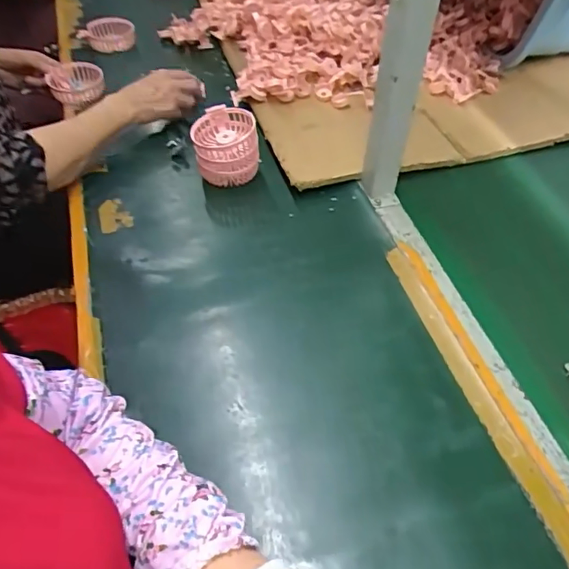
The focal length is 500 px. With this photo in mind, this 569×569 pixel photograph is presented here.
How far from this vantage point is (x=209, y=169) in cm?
68.7

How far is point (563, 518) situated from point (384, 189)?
448 millimetres

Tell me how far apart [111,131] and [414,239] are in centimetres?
45.2

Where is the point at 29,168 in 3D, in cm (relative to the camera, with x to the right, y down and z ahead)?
(-29.7, -13.5, 59.2)

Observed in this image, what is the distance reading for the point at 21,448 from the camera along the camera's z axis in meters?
0.29

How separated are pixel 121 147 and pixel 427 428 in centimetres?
55.5

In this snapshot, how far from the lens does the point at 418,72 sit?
0.56 metres

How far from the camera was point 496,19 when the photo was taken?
903 mm

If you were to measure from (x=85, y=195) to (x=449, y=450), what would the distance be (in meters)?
0.54

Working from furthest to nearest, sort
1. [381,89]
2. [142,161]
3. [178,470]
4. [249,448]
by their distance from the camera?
1. [142,161]
2. [381,89]
3. [249,448]
4. [178,470]

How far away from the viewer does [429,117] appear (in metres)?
0.83

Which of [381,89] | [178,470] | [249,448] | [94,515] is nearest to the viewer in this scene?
[94,515]

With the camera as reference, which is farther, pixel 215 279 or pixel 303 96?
pixel 303 96

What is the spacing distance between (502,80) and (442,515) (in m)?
0.76

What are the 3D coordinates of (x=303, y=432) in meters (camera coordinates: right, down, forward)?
(0.020, 0.148, 0.502)

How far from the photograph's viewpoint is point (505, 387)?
52.7 centimetres

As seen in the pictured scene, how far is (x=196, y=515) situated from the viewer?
35.2 centimetres

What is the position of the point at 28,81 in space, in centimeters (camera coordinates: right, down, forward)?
(-39.6, -31.5, 78.6)

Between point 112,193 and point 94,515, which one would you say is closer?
point 94,515

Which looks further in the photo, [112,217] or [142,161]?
[142,161]

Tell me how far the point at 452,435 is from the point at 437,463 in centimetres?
3.5

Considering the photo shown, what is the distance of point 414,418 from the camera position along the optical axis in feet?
1.68

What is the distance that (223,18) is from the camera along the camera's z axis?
891 millimetres
